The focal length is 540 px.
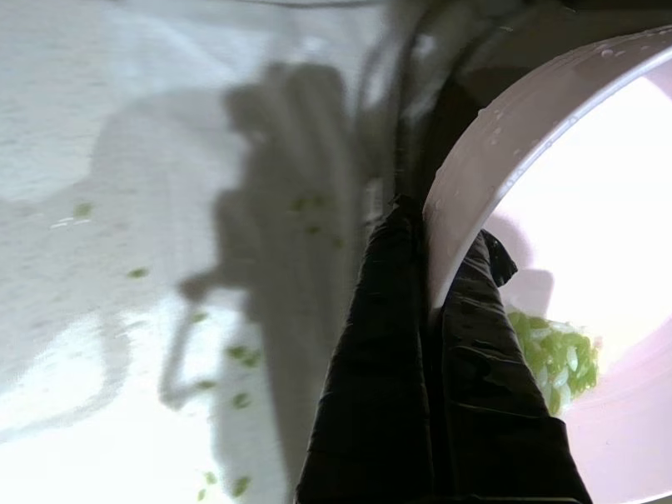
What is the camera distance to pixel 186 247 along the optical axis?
1.175 ft

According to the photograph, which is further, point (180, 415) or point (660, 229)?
point (180, 415)

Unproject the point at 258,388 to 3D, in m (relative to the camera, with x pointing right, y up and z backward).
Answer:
(-0.050, -0.088, -0.351)

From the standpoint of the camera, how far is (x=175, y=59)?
373 mm

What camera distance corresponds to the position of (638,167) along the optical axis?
0.157 m

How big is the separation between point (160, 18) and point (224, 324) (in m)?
0.209

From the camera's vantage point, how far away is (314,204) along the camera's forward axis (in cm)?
37.6

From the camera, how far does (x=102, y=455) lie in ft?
1.072

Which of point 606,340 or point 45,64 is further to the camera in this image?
point 45,64

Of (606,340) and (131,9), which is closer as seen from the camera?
(606,340)

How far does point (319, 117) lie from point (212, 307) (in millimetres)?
150

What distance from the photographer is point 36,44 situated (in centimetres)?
36.1

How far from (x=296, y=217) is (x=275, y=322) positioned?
0.073 metres

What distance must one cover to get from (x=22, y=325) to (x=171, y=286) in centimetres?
8.7

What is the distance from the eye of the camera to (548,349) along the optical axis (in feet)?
0.560

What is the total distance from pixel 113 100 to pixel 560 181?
0.305 meters

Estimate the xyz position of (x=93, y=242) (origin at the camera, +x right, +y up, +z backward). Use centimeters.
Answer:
(-15.1, 0.6, -34.8)

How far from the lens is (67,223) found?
1.136 ft

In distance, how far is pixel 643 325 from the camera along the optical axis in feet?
0.583

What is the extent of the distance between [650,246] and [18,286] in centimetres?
33.6

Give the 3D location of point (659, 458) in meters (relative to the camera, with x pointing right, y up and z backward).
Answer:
(0.104, -0.066, -0.165)
